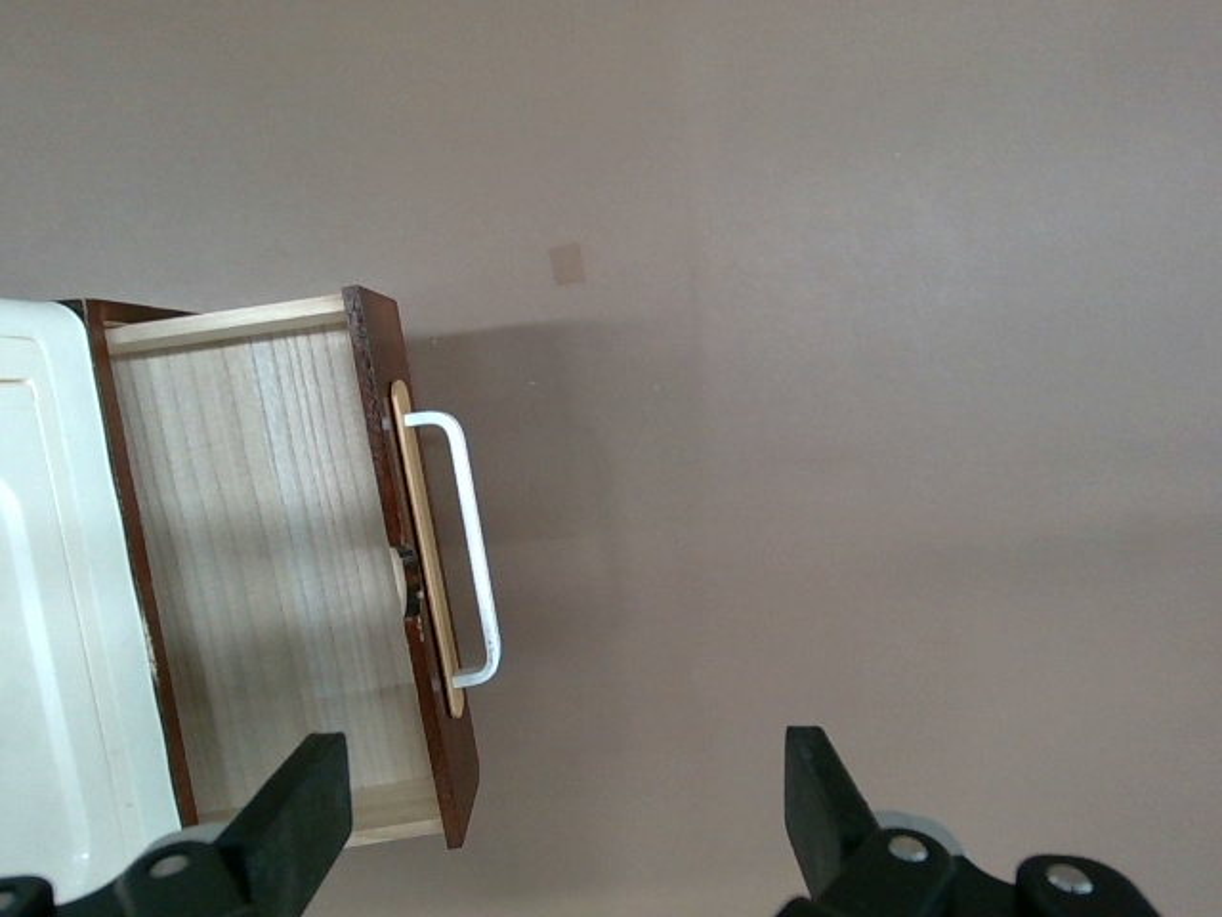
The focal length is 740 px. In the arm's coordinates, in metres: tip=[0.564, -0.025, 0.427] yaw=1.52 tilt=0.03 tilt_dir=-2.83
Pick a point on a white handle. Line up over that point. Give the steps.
White handle: at (422, 419)
Where the gripper would land: (603, 462)
Offset right in the image ~ -0.100 m
Offset up in the image ~ 0.045 m
Image right, in the arm's axes = (cos(yaw), sin(yaw)) = (cos(1.52), sin(1.52)) = (0.051, 0.999)
Image up, in the arm's axes = (-sin(yaw), cos(yaw)) = (-0.999, 0.051)
Move = offset right * image right + offset up * image up = -0.100 * (0.051, 0.999) + 0.045 * (-0.999, 0.051) = (-0.050, -0.098) m
Target = tip + move = (0.564, -0.025) + (-0.050, -0.098) = (0.514, -0.123) m
Distance to move = sqrt((-0.050)**2 + (-0.098)**2) = 0.110 m
Lined up before the move (within 0.02 m)? 0.110 >= 0.02, so no
